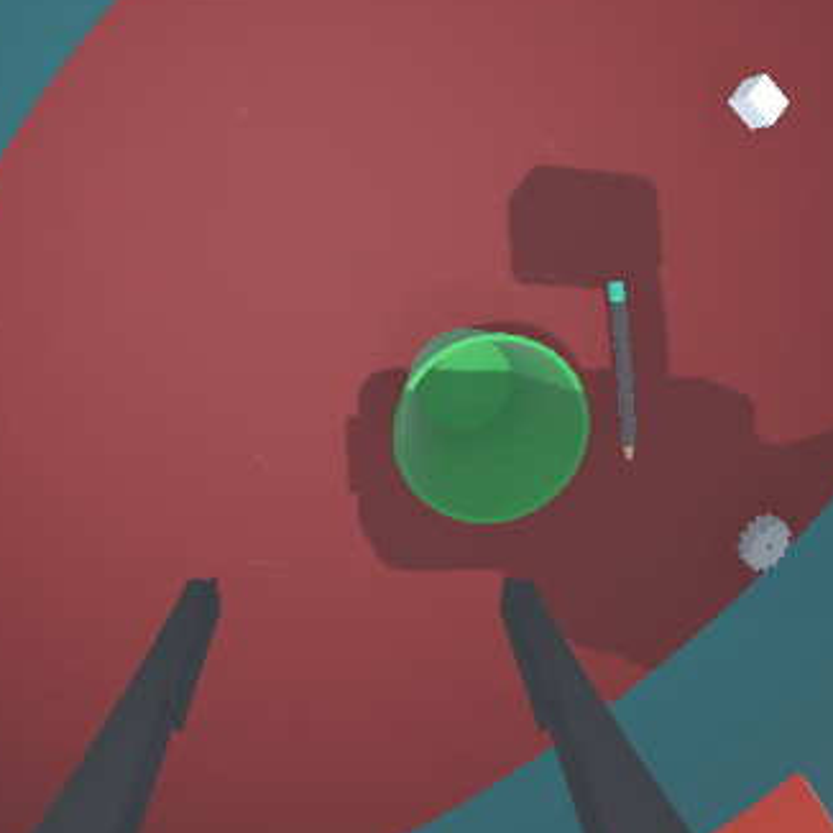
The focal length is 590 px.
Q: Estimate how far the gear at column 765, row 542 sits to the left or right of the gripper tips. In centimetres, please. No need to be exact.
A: Right 31 cm
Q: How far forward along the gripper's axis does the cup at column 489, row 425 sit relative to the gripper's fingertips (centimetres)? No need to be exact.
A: Approximately 25 cm
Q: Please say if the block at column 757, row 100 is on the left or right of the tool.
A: Right
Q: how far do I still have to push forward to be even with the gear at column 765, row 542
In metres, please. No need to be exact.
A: Approximately 0.24 m
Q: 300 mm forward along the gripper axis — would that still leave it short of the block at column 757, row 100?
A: No
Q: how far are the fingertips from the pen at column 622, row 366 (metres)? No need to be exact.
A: Approximately 0.29 m
